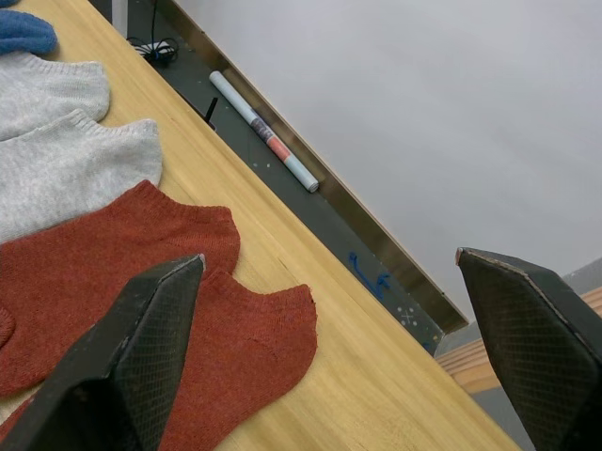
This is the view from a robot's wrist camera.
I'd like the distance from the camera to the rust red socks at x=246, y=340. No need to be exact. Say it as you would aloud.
twenty-four centimetres

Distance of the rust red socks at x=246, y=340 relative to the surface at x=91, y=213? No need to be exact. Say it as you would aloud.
fourteen centimetres

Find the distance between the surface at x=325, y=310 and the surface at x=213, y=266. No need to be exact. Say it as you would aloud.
nine centimetres

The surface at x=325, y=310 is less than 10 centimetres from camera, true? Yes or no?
no

